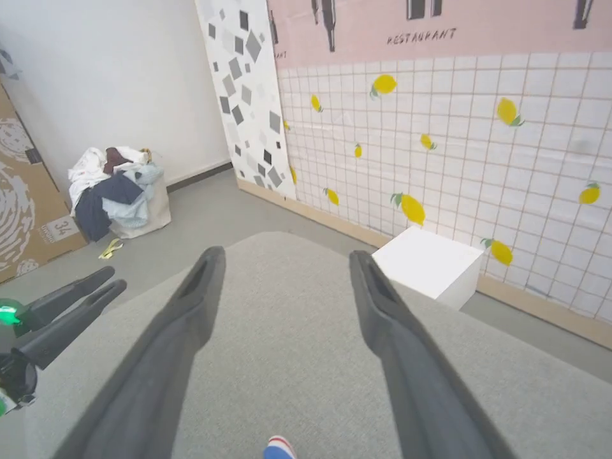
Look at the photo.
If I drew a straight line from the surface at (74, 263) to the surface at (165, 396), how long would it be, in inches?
68.2 in.
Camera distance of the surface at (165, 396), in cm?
6.2 cm.
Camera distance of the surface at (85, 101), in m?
1.500 m.
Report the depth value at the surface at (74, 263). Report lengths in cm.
140.7 cm.
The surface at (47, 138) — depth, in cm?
143.5 cm.
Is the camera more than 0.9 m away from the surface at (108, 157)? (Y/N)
Y.
